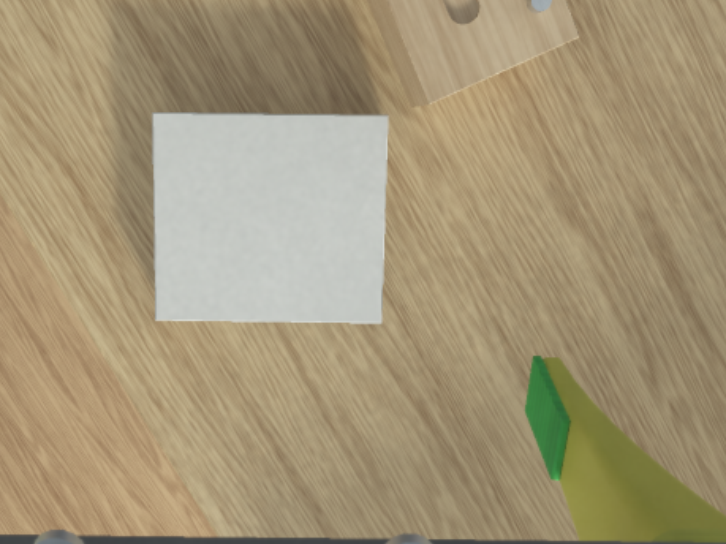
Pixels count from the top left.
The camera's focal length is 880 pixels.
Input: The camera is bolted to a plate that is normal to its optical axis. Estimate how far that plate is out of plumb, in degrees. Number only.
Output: 80
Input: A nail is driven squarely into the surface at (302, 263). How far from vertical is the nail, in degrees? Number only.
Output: 0
